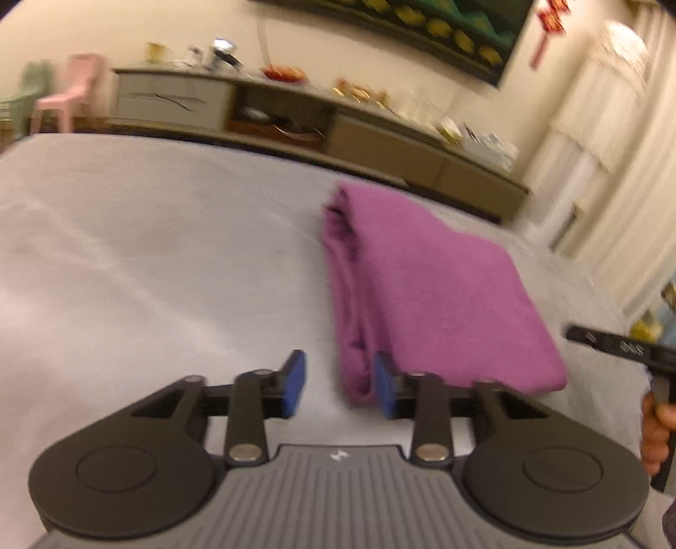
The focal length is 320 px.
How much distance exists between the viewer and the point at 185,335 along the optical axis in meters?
0.17

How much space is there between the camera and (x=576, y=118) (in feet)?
3.97

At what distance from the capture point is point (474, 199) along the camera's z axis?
1523mm

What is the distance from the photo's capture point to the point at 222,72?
1.03 m

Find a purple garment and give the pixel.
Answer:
(430, 291)

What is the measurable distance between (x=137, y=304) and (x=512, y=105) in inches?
83.91

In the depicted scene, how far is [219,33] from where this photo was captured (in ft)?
3.67

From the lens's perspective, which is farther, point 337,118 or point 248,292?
point 337,118

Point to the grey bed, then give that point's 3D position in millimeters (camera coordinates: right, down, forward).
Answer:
(148, 262), at (-144, -15, 202)

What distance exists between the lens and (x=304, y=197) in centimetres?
34.2

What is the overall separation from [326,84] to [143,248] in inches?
61.78

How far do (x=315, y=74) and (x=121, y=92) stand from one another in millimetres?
976

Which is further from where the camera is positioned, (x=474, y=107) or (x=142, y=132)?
(x=474, y=107)

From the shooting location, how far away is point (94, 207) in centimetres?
22.2

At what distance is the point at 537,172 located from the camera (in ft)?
5.04

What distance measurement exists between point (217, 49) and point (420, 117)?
1061 millimetres

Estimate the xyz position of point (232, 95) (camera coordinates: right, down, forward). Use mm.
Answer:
(-457, -790, 1090)

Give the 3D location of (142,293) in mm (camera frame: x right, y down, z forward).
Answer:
(-134, 7, 182)

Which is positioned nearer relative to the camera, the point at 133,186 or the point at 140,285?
the point at 140,285

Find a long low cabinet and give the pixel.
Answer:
[295, 123]
